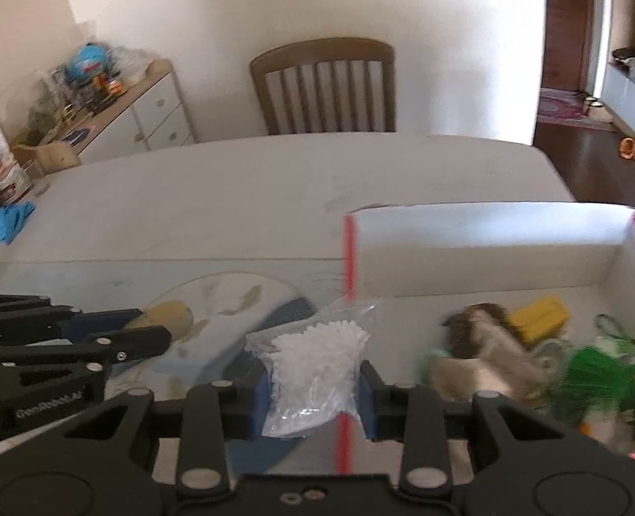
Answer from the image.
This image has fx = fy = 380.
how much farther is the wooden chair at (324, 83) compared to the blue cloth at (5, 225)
Around 55.1 cm, I think.

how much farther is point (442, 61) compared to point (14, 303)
Around 90.9 cm, I think.

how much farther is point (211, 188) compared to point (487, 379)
Around 33.8 cm, I think.

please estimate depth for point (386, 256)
Estimated at 33.0 cm.

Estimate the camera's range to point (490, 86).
The camera is 111.3 cm from point (490, 86).

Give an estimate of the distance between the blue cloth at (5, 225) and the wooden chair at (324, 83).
I'd say 99.5 cm.

